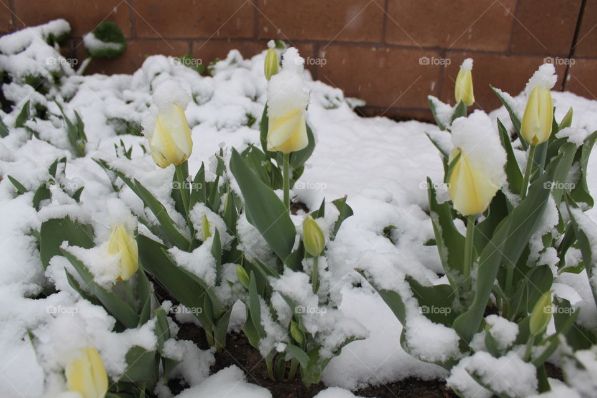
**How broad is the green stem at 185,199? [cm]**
0.7 cm

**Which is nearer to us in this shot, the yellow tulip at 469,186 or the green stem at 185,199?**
The yellow tulip

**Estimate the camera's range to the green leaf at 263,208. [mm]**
668 mm

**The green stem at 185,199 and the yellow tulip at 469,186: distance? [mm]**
311 mm

